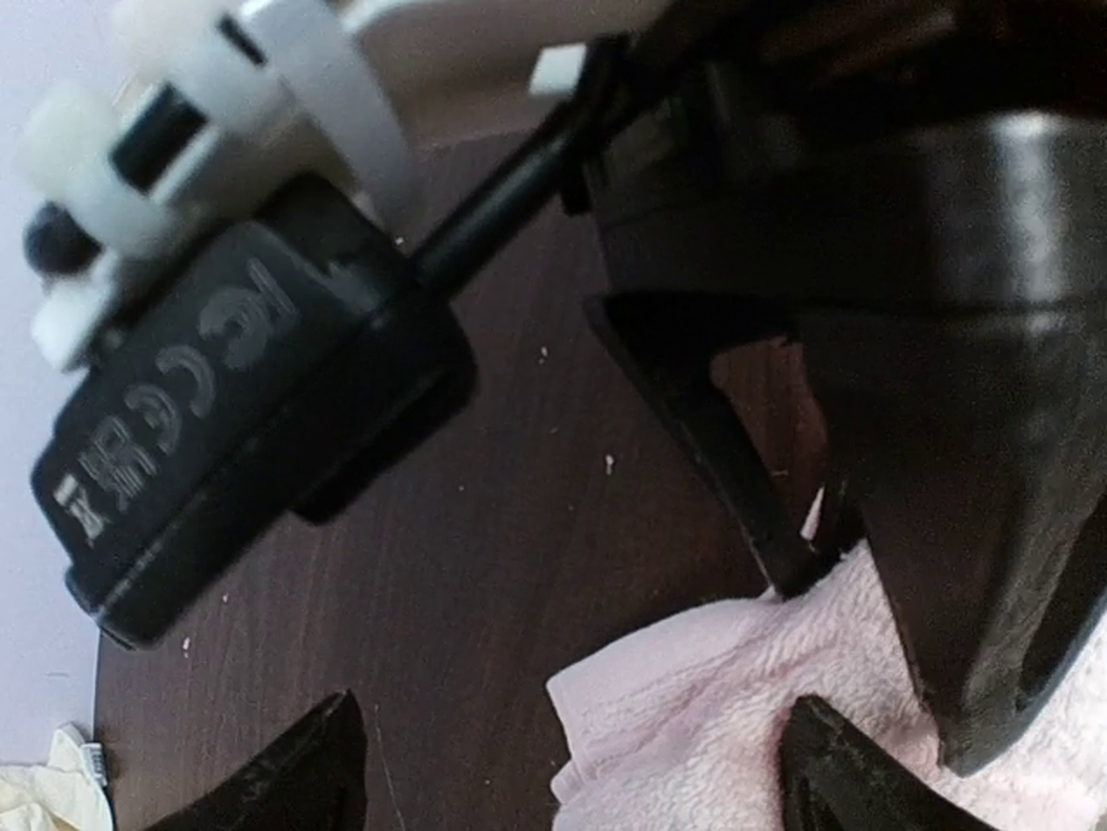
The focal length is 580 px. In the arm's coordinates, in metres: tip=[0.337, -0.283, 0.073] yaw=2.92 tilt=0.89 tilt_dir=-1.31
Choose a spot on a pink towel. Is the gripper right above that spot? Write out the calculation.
Pink towel: pixel (692, 727)
Spot straight below the gripper: (652, 710)
Error right in the image ≈ 0.014 m
Error up in the image ≈ -0.002 m
Image right, in the arm's axes = (cos(yaw), sin(yaw)) = (cos(2.92), sin(2.92)) = (-0.976, 0.220)
Image up, in the arm's axes = (-sin(yaw), cos(yaw)) = (-0.220, -0.976)
Move = error right * image right + error up * image up = 0.014 * (-0.976, 0.220) + (-0.002) * (-0.220, -0.976) = (-0.013, 0.005) m
Target = tip + move = (0.337, -0.283) + (-0.013, 0.005) = (0.324, -0.278) m
Distance to move = sqrt((-0.013)^2 + 0.005^2) = 0.014 m
Lined up (within 0.02 m)? 0.014 < 0.02, so yes
